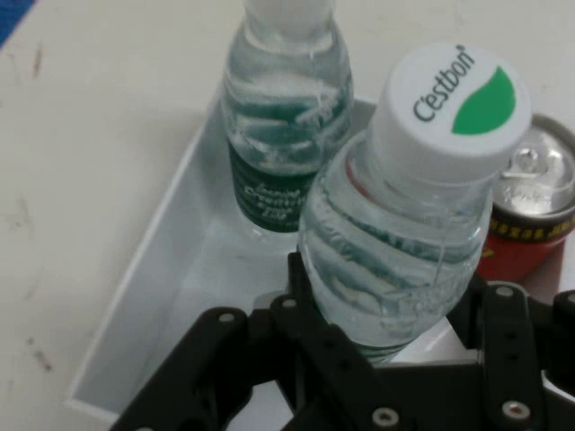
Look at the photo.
Q: Is the camera more than 20 cm away from pixel (x=202, y=54)? Reply YES or NO.
A: YES
Q: Is pixel (x=548, y=294) more in the foreground than the back bottle near (x=283, y=136)? Reply YES or NO.
A: NO
Q: Camera-wise, pixel (x=207, y=215) or pixel (x=326, y=127), which is closer?
A: pixel (x=326, y=127)
Q: How far back from the lens is pixel (x=298, y=328), in cm? Round it.
A: 13
